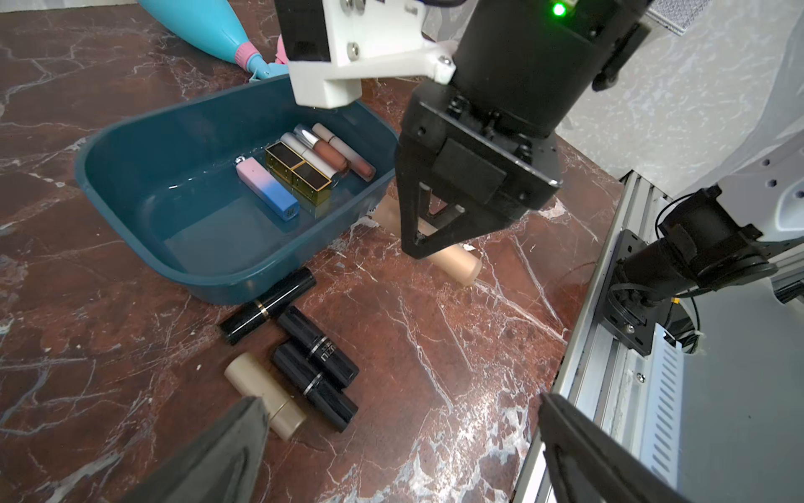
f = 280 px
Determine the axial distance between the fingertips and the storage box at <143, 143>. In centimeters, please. 18.4
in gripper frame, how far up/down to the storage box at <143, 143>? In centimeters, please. 5.6 up
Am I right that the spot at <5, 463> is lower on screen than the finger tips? yes
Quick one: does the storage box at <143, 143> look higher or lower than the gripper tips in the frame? higher
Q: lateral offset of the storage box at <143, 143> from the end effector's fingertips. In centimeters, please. 21.3 left
